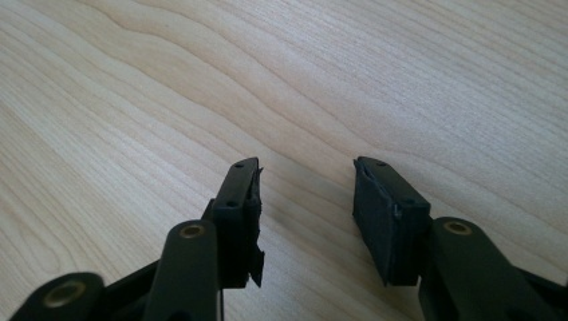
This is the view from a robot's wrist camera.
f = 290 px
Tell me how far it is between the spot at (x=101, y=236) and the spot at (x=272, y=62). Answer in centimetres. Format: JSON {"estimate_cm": 11.0}
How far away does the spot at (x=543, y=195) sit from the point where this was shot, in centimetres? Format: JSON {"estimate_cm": 10.0}
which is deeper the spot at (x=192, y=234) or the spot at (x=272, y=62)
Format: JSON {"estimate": "spot at (x=272, y=62)"}
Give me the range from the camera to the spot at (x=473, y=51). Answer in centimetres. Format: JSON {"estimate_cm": 11.0}
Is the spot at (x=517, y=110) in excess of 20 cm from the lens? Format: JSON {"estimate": false}
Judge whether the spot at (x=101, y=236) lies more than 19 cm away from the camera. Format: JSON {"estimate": false}
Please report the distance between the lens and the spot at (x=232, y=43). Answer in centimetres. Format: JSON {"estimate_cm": 13.1}
